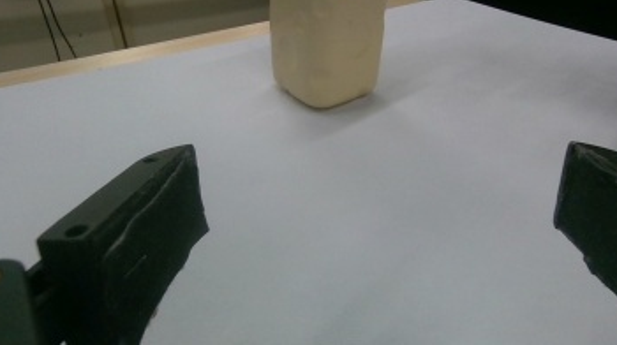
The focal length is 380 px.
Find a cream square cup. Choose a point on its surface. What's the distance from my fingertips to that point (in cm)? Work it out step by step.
Where the fingertips would meet: at (373, 159), depth ≈ 11.4 cm
Cream square cup: at (325, 14), depth ≈ 28.6 cm
Forward = object depth − fingertip depth = 28.6 − 11.4 = 17.2 cm
Right of the fingertips ≈ -2.1 cm
Down from the fingertips ≈ -9.7 cm
Distance = √(forward² + right² + down²) = √(17.2² + (-2.1)² + (-9.7)²) = 19.9 cm
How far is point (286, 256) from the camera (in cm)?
20.9
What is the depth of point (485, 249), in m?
0.22
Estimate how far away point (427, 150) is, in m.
0.30
